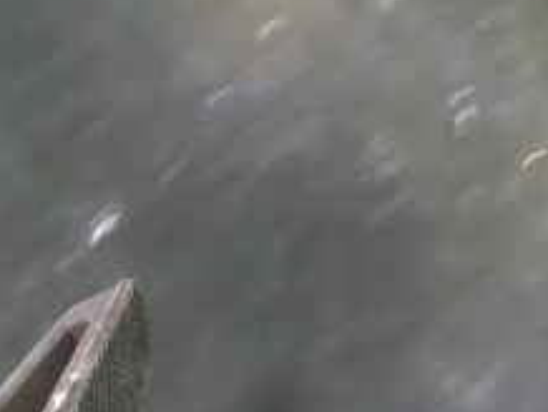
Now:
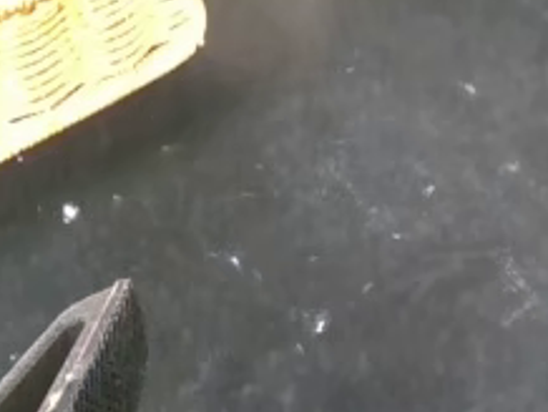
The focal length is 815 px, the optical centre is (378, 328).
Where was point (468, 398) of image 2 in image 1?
[321, 329]
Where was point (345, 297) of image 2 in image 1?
[149, 190]
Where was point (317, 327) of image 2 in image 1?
[108, 234]
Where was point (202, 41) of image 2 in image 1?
out of view
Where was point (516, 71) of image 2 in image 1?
out of view
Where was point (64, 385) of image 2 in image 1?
on the gripper
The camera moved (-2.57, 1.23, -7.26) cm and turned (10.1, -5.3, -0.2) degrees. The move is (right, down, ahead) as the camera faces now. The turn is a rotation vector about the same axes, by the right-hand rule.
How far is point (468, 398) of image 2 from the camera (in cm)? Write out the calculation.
Same point in image 1: (321, 329)
Lens distortion: small
With the camera's turn undone = (321, 329) rotated by (-10.1, 5.3, 0.2) degrees = (396, 474)
Disparity in y = 474 - 398 = 76 px
Pixels from centre = 474 - 328 = 146 px
Depth = (focal length × move down - pixels from centre × move ahead) / disparity = (815 × 1.23 - 146 × (-7.26)) / 76 = (1002.45 - (-1059.96)) / 76 = 2062.41 / 76 = 27.1 cm
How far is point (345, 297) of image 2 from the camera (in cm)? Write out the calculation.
Same point in image 1: (149, 190)
Lens distortion: small
With the camera's turn undone = (149, 190) rotated by (-10.1, 5.3, 0.2) degrees = (231, 336)
Disparity in x = 231 - 345 = -114 px
Pixels from centre = 231 - 378 = -147 px
Depth = (focal length × move right - pixels from centre × move ahead) / disparity = (815 × (-2.57) - (-147) × (-7.26)) / (-114) = (-2094.55 - 1067.22) / (-114) = -3161.77 / (-114) = 27.7 cm
